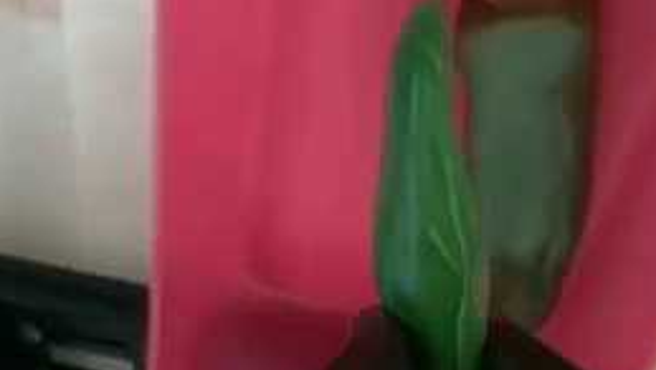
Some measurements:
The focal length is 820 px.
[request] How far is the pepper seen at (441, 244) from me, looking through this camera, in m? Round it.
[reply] That's 0.09 m.
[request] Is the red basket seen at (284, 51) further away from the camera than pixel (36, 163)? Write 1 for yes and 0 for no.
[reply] 0
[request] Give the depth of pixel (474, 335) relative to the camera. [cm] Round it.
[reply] I'd estimate 10 cm.
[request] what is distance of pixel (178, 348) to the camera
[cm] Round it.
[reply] I'd say 24 cm.
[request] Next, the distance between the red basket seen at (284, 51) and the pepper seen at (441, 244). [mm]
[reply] I get 153 mm.
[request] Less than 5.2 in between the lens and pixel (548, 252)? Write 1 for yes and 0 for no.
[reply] 0
